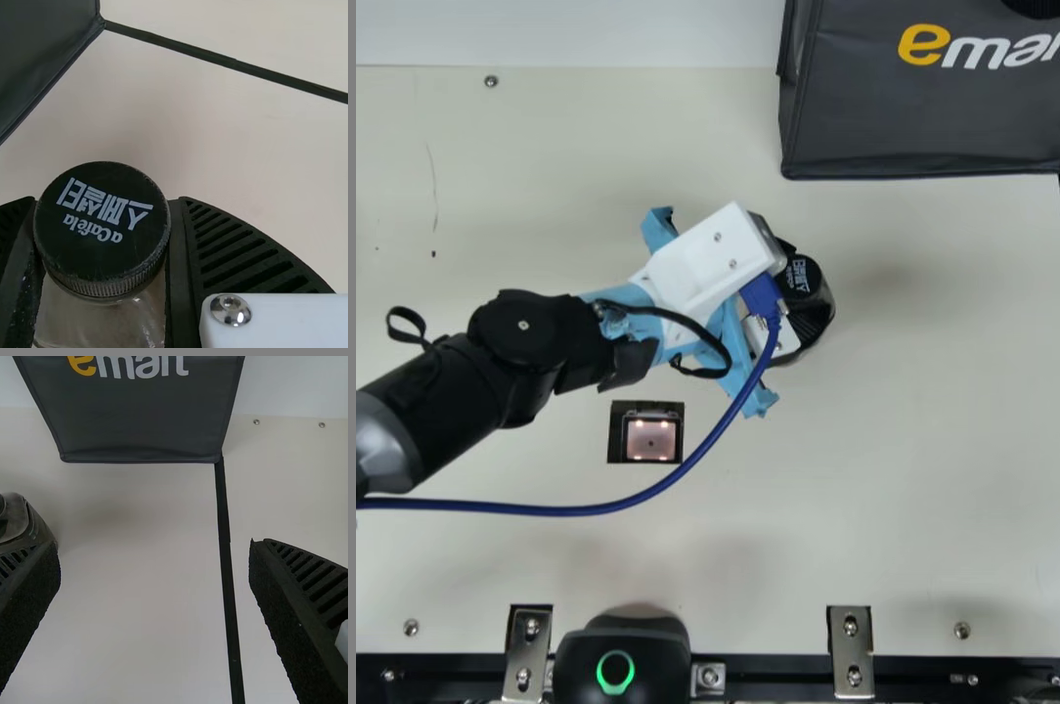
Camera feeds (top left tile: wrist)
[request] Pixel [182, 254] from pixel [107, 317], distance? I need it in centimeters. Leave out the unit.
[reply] 4
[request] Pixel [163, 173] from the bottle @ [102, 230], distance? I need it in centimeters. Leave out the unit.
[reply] 21
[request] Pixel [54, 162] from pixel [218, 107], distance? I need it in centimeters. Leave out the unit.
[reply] 17
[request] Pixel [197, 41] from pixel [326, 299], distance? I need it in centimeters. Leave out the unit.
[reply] 39
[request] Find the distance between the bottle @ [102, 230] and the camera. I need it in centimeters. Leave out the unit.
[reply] 10
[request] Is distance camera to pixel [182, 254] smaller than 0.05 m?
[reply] no
